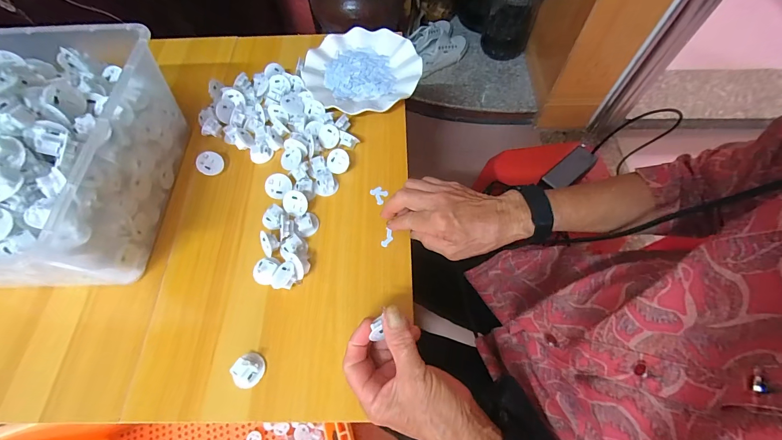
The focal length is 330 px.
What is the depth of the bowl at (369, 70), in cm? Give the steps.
Edges: (300, 70), (422, 70)
Real span ~ 19.5 cm
Apparent span = 422 - 300 = 122 px
Distance = focal length * real span / apparent span = 330 * 19.5 / 122 = 52.7 cm
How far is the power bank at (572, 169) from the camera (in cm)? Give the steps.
Edges: (549, 187), (590, 151)
Real span ~ 11.1 cm
Apparent span = sqrt((590 - 549)**2 + (187 - 151)**2) = 55 px
Distance = focal length * real span / apparent span = 330 * 11.1 / 55 = 66.6 cm
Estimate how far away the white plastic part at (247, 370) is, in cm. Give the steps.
Edges: (248, 351), (248, 389)
Real span ~ 3.8 cm
Apparent span = 389 - 351 = 38 px
Distance = focal length * real span / apparent span = 330 * 3.8 / 38 = 33.0 cm
